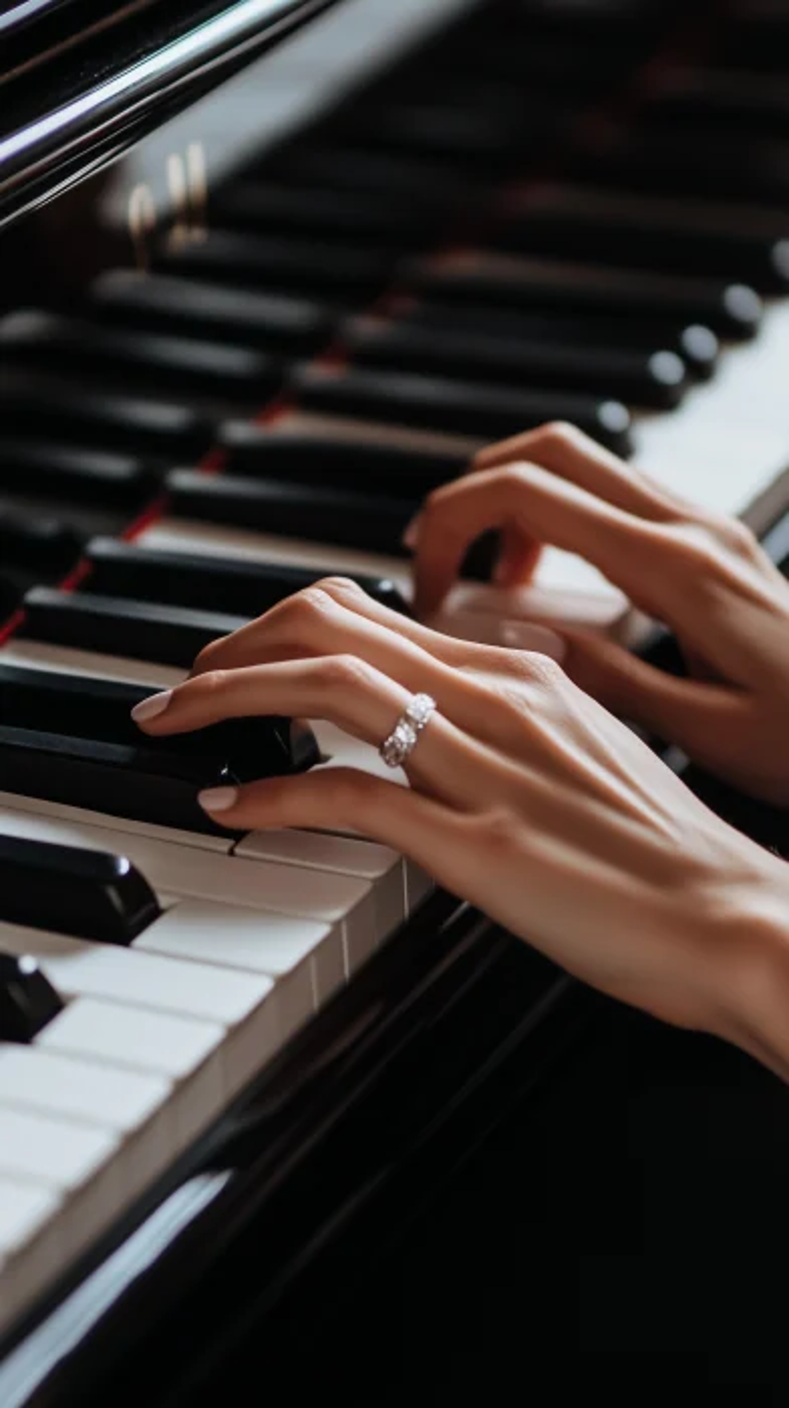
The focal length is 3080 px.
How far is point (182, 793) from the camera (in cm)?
55.7
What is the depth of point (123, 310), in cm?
67.4
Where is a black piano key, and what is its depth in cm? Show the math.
Position in the image: (594, 294)
Endpoints: (409, 278), (759, 310)
Apparent span = √((759 - 409)² + (310 - 278)²) = 351 px
Real span ≈ 8.5 cm
Depth = focal length · real span / apparent span = 3080 · 8.5 / 351 = 74.6 cm
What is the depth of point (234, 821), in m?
0.55
